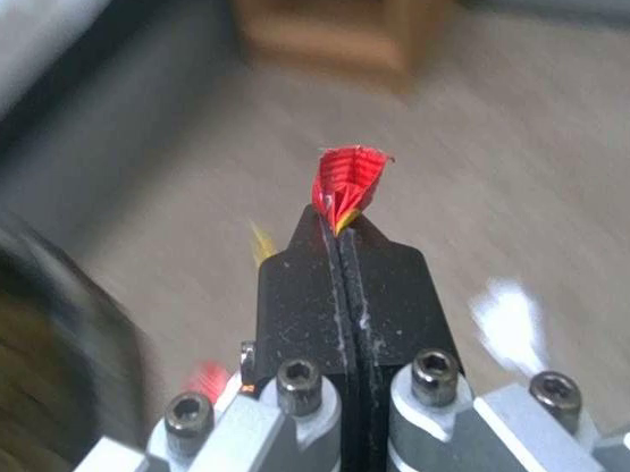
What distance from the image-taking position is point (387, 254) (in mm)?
125

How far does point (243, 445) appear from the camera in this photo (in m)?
0.077

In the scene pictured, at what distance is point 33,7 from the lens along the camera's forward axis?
2.088 feet

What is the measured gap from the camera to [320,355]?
0.103 metres

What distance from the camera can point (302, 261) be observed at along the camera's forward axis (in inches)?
4.98

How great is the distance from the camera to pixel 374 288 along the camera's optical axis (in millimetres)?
116

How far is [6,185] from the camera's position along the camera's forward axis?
0.768m

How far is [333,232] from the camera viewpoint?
0.136 m

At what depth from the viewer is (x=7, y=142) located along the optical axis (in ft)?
2.450

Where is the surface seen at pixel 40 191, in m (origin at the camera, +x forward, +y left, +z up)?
(0.812, 0.421, 0.051)
